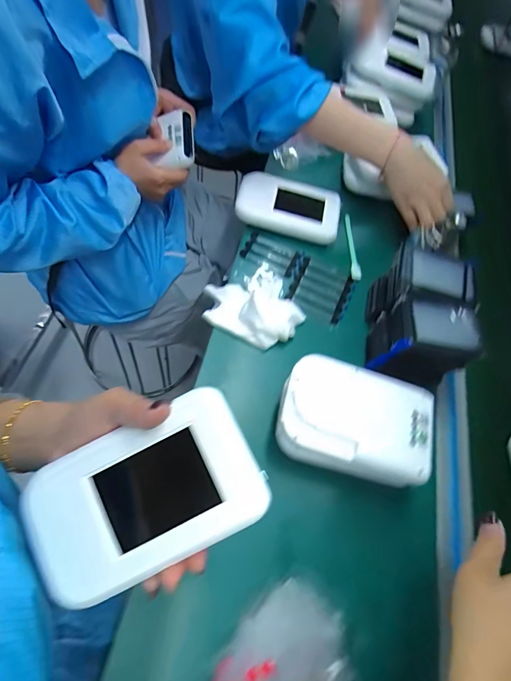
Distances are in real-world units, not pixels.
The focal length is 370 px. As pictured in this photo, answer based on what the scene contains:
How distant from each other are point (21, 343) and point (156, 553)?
1.110 metres

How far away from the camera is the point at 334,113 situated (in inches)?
18.72

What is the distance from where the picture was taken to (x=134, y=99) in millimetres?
483

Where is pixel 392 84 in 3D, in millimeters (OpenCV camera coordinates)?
(246, -460, 669)

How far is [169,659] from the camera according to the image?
40.6 centimetres

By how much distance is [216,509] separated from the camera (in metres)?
0.240

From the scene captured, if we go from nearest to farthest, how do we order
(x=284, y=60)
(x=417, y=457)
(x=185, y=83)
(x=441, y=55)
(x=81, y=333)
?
(x=417, y=457) < (x=284, y=60) < (x=441, y=55) < (x=185, y=83) < (x=81, y=333)

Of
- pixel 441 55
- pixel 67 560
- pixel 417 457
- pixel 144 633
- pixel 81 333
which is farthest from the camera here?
pixel 81 333

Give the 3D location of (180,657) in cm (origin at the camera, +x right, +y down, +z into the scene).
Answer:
(-8.2, 34.7, 40.8)

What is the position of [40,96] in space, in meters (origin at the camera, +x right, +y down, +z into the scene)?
(-0.211, -0.239, 0.365)

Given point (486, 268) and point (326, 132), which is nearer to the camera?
point (326, 132)

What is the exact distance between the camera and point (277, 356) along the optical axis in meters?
0.474

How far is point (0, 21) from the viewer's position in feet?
1.038

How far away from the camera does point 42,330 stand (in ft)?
3.664

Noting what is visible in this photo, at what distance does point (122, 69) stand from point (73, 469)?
1.481 feet

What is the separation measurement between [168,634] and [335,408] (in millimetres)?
323

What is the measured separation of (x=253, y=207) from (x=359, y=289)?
0.196 metres

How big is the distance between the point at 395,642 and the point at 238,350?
1.168 feet

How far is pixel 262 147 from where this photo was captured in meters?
0.560

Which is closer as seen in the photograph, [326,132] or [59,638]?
[59,638]

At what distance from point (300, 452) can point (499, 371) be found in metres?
0.831

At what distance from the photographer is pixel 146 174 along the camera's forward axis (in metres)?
0.537

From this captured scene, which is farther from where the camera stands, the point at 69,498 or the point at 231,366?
the point at 231,366
